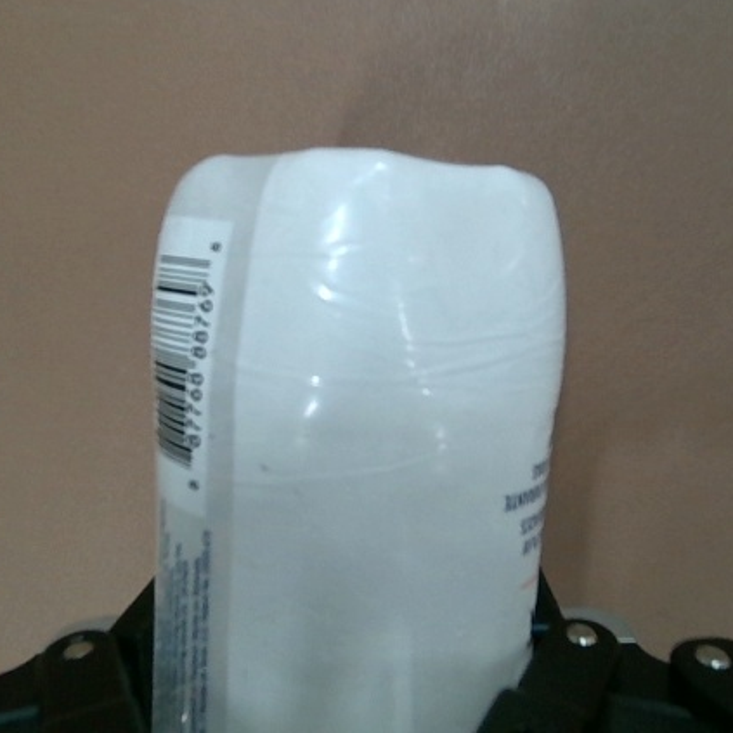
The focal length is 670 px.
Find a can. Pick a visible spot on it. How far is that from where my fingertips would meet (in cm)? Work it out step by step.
Where the fingertips would meet: at (353, 564), depth ≈ 16.4 cm
Can: at (359, 439), depth ≈ 10.2 cm
Ahead = object depth - fingertip depth = 10.2 - 16.4 = -6.2 cm
Right of the fingertips ≈ 0.5 cm
Down from the fingertips ≈ -4.2 cm
Straight-line distance = sqrt(ahead^2 + right^2 + down^2) = sqrt((-6.2)^2 + 0.5^2 + (-4.2)^2) = 7.5 cm
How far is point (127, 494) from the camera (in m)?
0.217
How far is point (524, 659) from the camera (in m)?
0.114
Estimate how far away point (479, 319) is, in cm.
10.9
